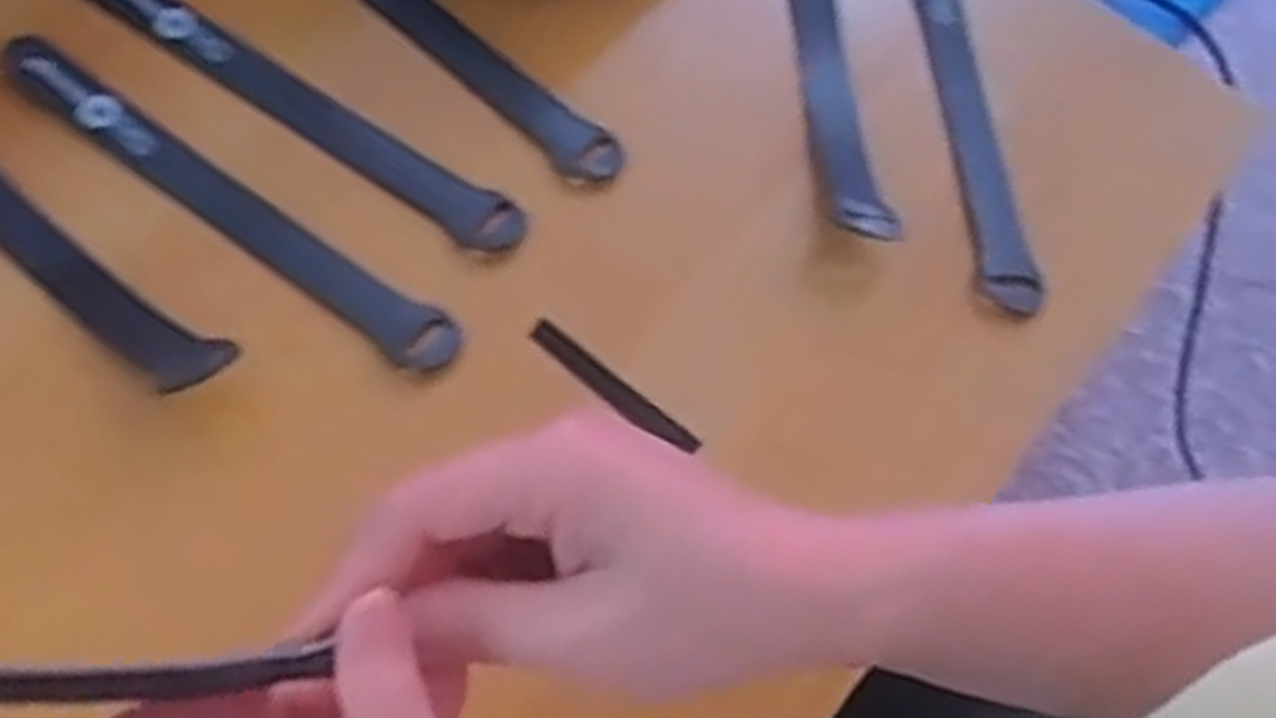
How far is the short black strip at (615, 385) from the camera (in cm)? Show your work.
Opposite edges: (534, 326), (693, 453)
Real size ≈ 6.9 cm
Apparent size = sqrt((693 - 534)^2 + (453 - 326)^2) = 203 px
Focal length ≈ 1320 px
Depth = focal length * real size / apparent size = 1320 * 6.9 / 203 = 44.9 cm
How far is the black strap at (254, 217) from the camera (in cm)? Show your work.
Opposite edges: (1, 53), (453, 361)
Real size ≈ 19.1 cm
Apparent size = sqrt((453 - 1)^2 + (361 - 53)^2) = 547 px
Depth = focal length * real size / apparent size = 1320 * 19.1 / 547 = 46.1 cm
